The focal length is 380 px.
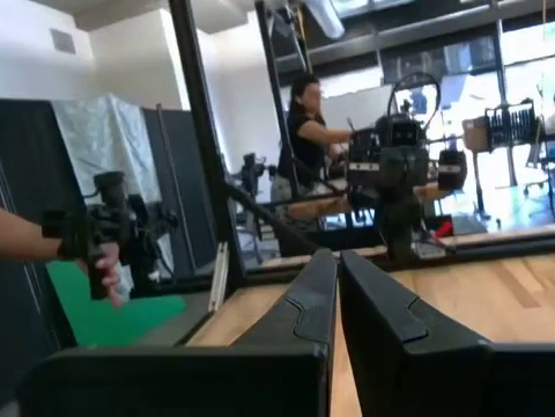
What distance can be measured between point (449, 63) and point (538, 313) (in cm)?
345.8

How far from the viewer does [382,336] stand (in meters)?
0.067

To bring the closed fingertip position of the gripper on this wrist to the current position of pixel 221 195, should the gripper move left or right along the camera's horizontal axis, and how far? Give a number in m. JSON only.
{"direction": "left", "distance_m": 0.125}

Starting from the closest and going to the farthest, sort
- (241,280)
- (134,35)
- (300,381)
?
(300,381)
(241,280)
(134,35)

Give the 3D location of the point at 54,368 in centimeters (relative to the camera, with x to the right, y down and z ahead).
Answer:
(-2.0, 1.5, 3.6)

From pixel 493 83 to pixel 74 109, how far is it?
3262mm

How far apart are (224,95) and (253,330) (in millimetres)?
3472

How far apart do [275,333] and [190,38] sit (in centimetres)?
71.3

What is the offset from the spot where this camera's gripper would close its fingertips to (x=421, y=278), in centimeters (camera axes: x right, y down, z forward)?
(18.9, 8.3, 42.3)

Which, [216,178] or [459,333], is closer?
[459,333]

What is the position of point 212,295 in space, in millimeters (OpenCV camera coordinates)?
(-114, 154, 679)

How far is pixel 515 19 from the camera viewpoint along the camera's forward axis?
3079mm

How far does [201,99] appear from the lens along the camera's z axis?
0.699m

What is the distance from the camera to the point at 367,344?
0.076m

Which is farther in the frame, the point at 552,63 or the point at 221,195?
the point at 552,63

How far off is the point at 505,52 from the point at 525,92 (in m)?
0.381

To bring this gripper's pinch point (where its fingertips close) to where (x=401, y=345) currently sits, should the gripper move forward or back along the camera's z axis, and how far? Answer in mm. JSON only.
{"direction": "back", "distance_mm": 50}

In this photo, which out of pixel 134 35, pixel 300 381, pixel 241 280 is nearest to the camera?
pixel 300 381

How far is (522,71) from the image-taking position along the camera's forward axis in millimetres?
3071

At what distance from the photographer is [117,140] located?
2.484 m

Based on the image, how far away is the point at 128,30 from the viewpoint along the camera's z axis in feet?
9.741

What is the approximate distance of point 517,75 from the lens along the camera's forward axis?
3.083 meters

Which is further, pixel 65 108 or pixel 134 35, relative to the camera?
pixel 134 35

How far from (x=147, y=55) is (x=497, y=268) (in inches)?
120.49

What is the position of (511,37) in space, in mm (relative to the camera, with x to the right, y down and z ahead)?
(2022, -1476, 3084)

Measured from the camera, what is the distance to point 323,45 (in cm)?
349.0

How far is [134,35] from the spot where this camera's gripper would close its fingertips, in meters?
3.345
